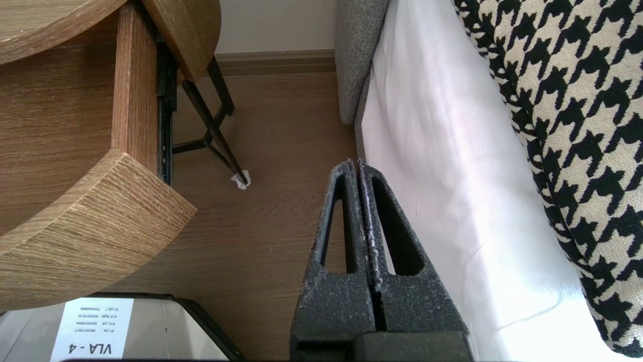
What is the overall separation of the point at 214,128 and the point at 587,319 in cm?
57.4

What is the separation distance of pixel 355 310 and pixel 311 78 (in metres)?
0.973

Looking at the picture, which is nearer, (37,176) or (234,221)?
(37,176)

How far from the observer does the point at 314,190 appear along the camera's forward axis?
33.04 inches

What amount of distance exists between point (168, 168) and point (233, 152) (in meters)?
0.569

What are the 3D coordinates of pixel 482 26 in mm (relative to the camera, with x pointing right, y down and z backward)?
(112, -108, -223)

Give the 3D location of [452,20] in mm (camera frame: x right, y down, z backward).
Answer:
(118, -146, -291)

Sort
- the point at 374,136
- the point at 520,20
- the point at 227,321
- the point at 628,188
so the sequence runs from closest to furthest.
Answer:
the point at 628,188 < the point at 520,20 < the point at 374,136 < the point at 227,321

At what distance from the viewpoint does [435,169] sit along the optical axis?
29.3cm

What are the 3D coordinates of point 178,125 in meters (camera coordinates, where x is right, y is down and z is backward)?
(-0.396, -0.156, -0.892)

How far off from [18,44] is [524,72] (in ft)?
1.280

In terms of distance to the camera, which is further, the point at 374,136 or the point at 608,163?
the point at 374,136

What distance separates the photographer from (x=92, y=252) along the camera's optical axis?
0.237 meters

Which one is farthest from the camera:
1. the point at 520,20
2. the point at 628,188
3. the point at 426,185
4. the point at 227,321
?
the point at 227,321

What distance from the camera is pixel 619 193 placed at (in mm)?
158

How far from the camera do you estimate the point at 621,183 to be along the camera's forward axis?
15.8 cm

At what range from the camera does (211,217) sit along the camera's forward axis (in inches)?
31.77

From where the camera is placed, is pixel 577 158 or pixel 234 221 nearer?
pixel 577 158

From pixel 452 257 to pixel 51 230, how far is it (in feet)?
0.932

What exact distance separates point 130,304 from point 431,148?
476 mm

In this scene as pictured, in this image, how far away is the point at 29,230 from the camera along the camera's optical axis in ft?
0.640

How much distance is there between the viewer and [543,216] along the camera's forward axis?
223 mm

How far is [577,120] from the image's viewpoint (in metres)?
0.173
